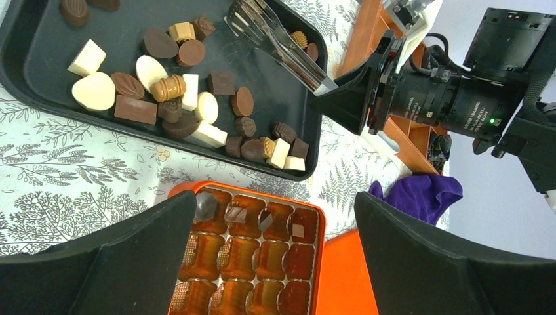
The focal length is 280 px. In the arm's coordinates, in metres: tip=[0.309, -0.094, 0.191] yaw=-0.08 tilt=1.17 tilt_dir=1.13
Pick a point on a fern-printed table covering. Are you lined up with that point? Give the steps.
Fern-printed table covering: at (86, 175)
Going straight down, the gripper lands at: (162, 200)
Gap right in the image ≈ -0.068 m
Gap up in the image ≈ 0.021 m
Image right, in the arm's axes = (cos(yaw), sin(yaw)) = (cos(-0.08), sin(-0.08)) = (0.997, -0.080)
Image up, in the arm's axes = (-sin(yaw), cos(yaw)) = (0.080, 0.997)
Move = gap right * image right + gap up * image up = -0.068 * (0.997, -0.080) + 0.021 * (0.080, 0.997) = (-0.066, 0.026) m
Goal = tip + move = (0.309, -0.094) + (-0.066, 0.026) = (0.243, -0.068) m
Length of the move = sqrt((-0.066)^2 + 0.026^2) = 0.071 m
Lined up (within 0.02 m)? 0.071 >= 0.02, so no
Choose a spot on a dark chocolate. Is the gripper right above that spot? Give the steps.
Dark chocolate: at (158, 44)
Going straight down, the gripper lands at: (162, 200)
Gap right in the image ≈ -0.021 m
Gap up in the image ≈ 0.156 m
Image right, in the arm's axes = (cos(yaw), sin(yaw)) = (cos(-0.08), sin(-0.08)) = (0.997, -0.080)
Image up, in the arm's axes = (-sin(yaw), cos(yaw)) = (0.080, 0.997)
Move = gap right * image right + gap up * image up = -0.021 * (0.997, -0.080) + 0.156 * (0.080, 0.997) = (-0.008, 0.157) m
Goal = tip + move = (0.309, -0.094) + (-0.008, 0.157) = (0.301, 0.063) m
Length of the move = sqrt((-0.008)^2 + 0.157^2) = 0.157 m
Lined up (within 0.02 m)? 0.157 >= 0.02, so no
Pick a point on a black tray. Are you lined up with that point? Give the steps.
Black tray: at (41, 42)
Going straight down, the gripper lands at: (162, 200)
Gap right in the image ≈ -0.110 m
Gap up in the image ≈ 0.130 m
Image right, in the arm's axes = (cos(yaw), sin(yaw)) = (cos(-0.08), sin(-0.08)) = (0.997, -0.080)
Image up, in the arm's axes = (-sin(yaw), cos(yaw)) = (0.080, 0.997)
Move = gap right * image right + gap up * image up = -0.110 * (0.997, -0.080) + 0.130 * (0.080, 0.997) = (-0.099, 0.138) m
Goal = tip + move = (0.309, -0.094) + (-0.099, 0.138) = (0.210, 0.044) m
Length of the move = sqrt((-0.099)^2 + 0.138^2) = 0.170 m
Lined up (within 0.02 m)? 0.170 >= 0.02, so no
